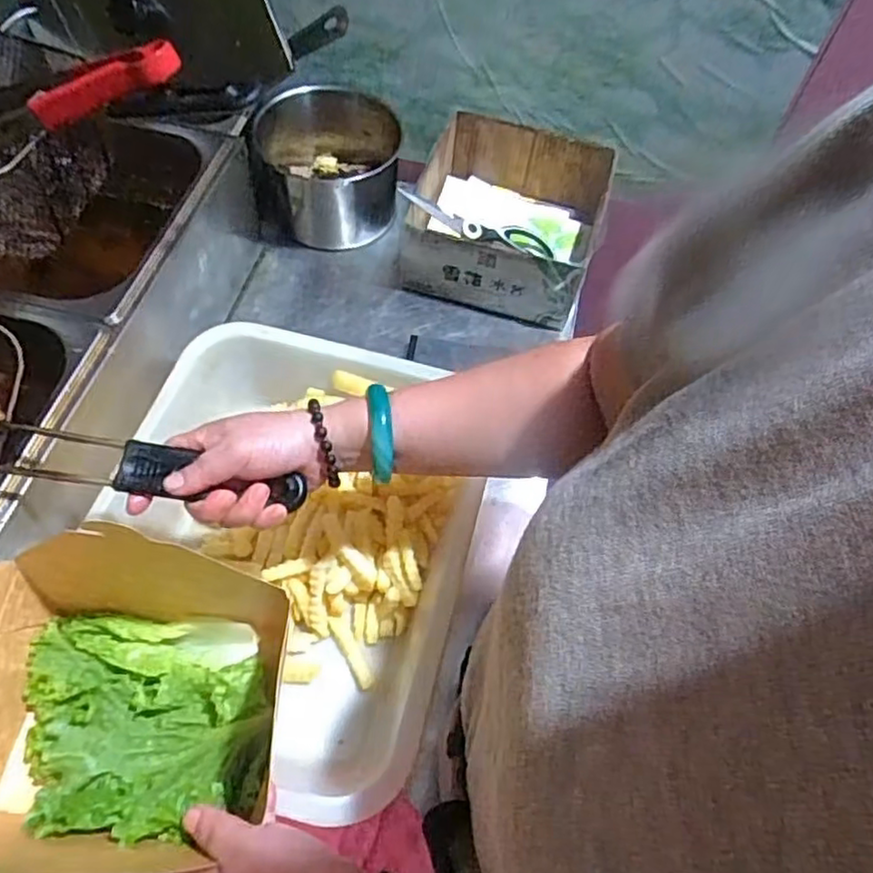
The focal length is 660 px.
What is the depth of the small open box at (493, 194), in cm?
80.1
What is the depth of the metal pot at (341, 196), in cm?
83.6
